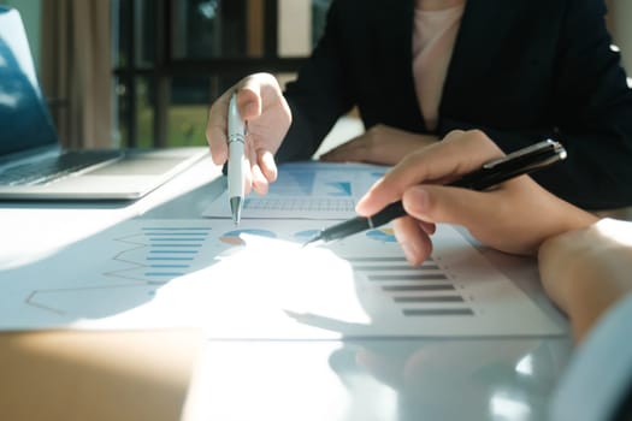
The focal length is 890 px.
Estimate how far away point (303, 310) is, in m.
0.591
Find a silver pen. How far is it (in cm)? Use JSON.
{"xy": [236, 159], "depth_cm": 81.7}
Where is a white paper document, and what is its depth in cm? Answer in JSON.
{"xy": [307, 193], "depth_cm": 100.6}
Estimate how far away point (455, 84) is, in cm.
130.7
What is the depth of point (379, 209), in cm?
67.1
